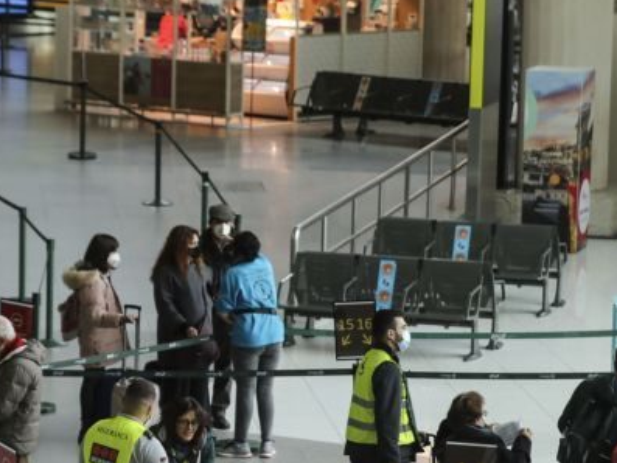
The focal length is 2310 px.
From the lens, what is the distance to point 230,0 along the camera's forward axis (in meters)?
33.0

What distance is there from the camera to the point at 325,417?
17134mm

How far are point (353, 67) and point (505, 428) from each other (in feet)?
71.7

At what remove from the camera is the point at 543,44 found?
25.8 m

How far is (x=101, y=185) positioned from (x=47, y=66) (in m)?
13.0

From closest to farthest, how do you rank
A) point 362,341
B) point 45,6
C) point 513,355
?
point 362,341
point 513,355
point 45,6

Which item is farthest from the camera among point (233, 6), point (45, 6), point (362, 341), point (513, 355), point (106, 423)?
point (45, 6)

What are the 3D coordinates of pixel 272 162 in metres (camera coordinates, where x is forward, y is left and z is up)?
(29.56, 0.46, 0.88)

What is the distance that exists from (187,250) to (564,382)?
4229 millimetres

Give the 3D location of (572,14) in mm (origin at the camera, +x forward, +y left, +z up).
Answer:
(25845, -2926, 2398)

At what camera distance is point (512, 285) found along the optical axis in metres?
22.7

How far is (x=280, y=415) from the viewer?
17.1m

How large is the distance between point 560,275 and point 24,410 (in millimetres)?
10029

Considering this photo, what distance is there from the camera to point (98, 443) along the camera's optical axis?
34.7ft

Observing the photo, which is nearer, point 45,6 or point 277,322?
point 277,322

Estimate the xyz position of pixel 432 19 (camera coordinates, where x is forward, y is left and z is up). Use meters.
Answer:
(36.00, -1.92, 3.27)

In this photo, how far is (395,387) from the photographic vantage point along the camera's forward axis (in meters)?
12.5

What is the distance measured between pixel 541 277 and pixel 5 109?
43.1ft

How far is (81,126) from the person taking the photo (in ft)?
93.5

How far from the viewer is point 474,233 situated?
21.8 metres

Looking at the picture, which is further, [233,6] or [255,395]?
[233,6]

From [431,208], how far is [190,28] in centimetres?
767

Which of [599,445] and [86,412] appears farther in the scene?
[86,412]
